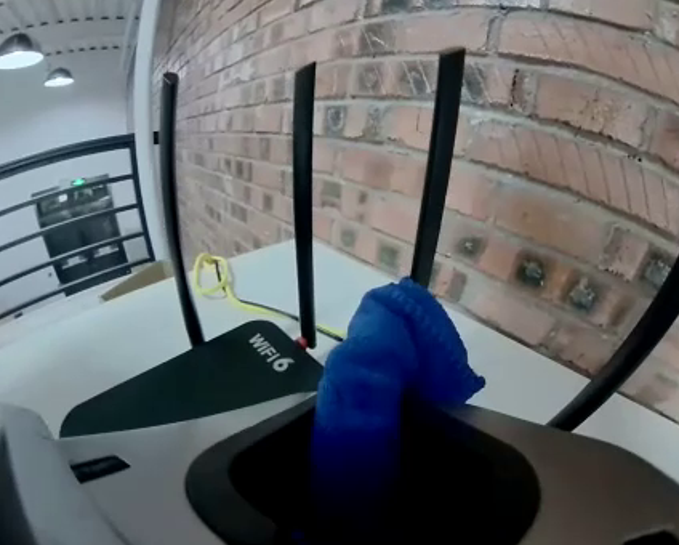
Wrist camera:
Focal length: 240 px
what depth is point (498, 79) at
Approx. 186 millimetres

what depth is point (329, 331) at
Approx. 261 millimetres

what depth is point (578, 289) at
Approx. 193 millimetres

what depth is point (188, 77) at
Approx. 781 millimetres

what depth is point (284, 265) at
Approx. 385 millimetres

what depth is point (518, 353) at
Approx. 244 millimetres

